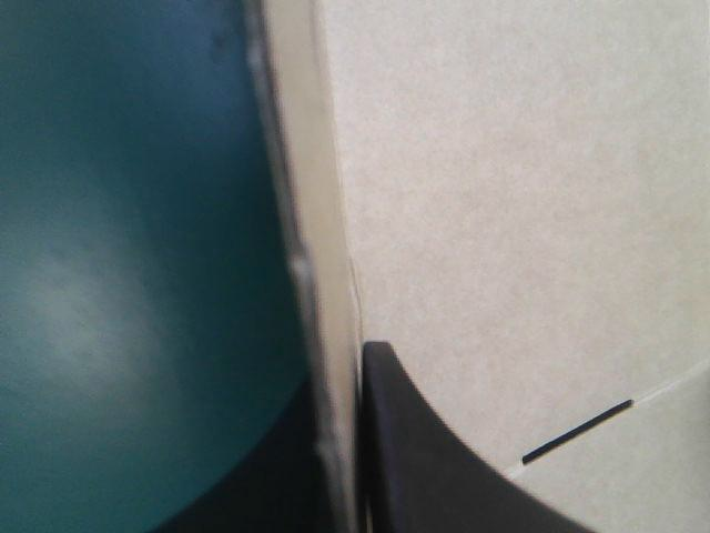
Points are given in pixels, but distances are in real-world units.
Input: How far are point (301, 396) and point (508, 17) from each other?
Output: Roughly 17.1 centimetres.
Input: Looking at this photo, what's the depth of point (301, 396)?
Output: Point (301, 396) sits about 9.2 centimetres away.
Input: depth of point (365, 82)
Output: Depth: 19.7 centimetres.
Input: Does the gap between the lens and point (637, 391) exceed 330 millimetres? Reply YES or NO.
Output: NO
